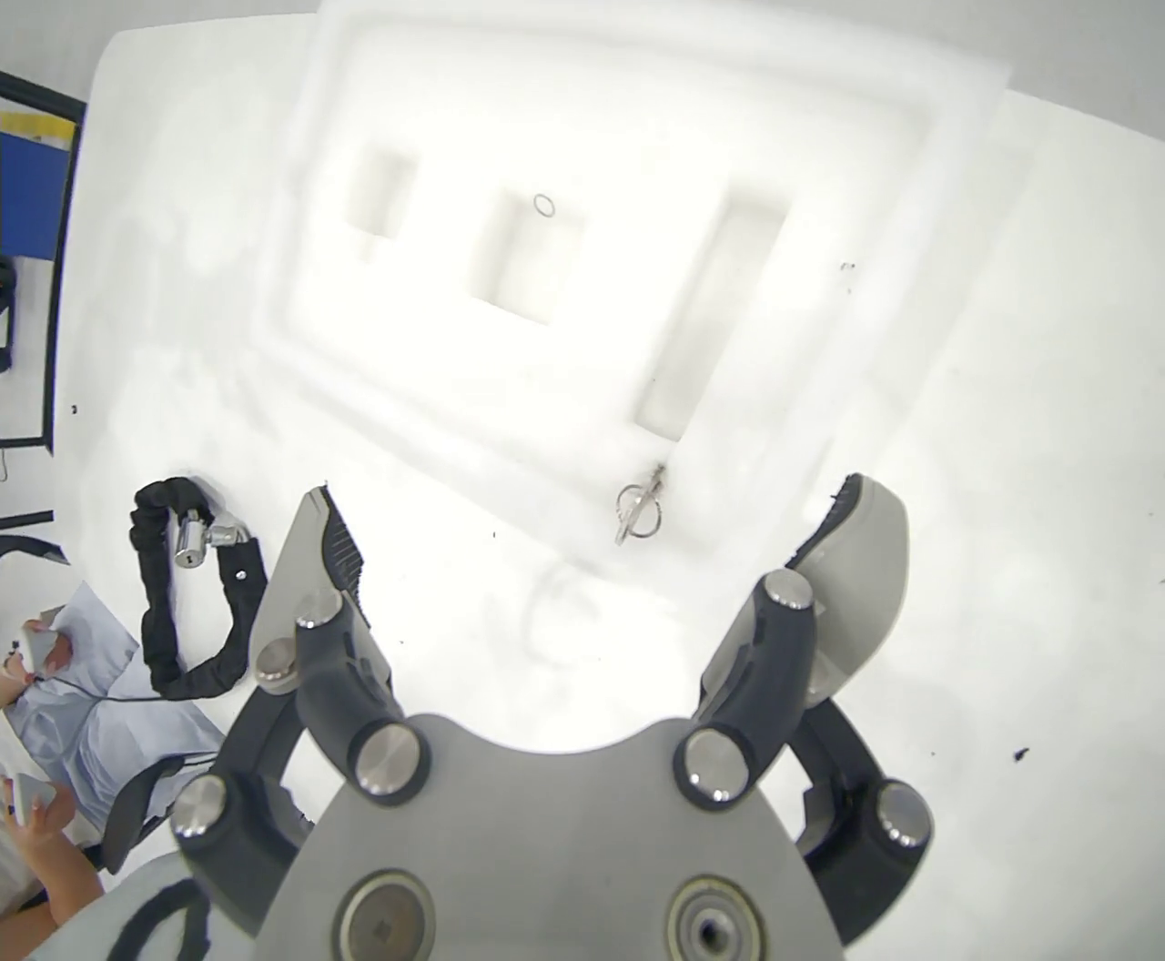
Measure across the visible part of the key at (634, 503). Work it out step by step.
Actual size ≈ 1.8 cm
Opposite edges: (616, 502), (660, 506)
Size in pixels = √((660 − 616)² + (506 − 502)²) = 44 px
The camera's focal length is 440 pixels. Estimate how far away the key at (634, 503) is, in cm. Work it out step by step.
Distance from the camera = focal length × actual size ÷ size in pixels = 440 × 1.8 ÷ 44 = 18.0 cm
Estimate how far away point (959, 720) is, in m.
0.173
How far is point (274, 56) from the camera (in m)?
0.267
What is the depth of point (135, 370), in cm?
37.8
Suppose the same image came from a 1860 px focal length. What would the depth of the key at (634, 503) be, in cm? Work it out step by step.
Distance from the camera = focal length × actual size ÷ size in pixels = 1860 × 1.8 ÷ 44 = 76.1 cm
